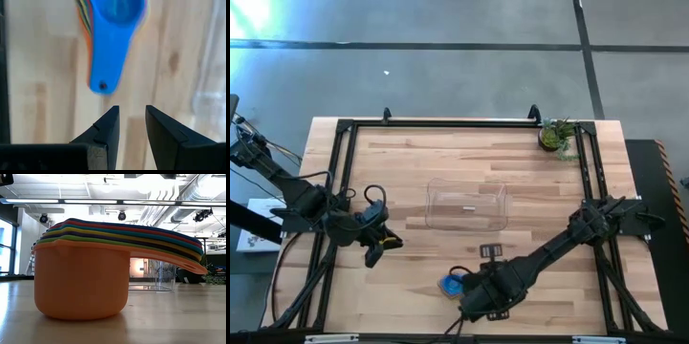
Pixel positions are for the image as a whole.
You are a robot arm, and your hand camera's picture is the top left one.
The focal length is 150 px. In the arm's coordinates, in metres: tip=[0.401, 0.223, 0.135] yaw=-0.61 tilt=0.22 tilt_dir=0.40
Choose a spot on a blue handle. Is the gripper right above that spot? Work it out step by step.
Blue handle: at (102, 80)
Going straight down, the gripper lands at: (116, 82)
Offset right in the image ≈ -0.021 m
Offset up in the image ≈ 0.012 m
Image right, in the arm's axes = (cos(yaw), sin(yaw)) = (cos(-0.61), sin(-0.61)) = (0.820, -0.573)
Image up, in the arm's axes = (-sin(yaw), cos(yaw)) = (0.573, 0.820)
Move = offset right × image right + offset up × image up = -0.021 × (0.820, -0.573) + 0.012 × (0.573, 0.820) = (-0.010, 0.022) m
Goal = tip + move = (0.401, 0.223) + (-0.010, 0.022) = (0.391, 0.245) m
Length of the move = √((-0.010)² + 0.022²) = 0.024 m
Lined up (within 0.02 m)? 0.024 ≥ 0.02, so no
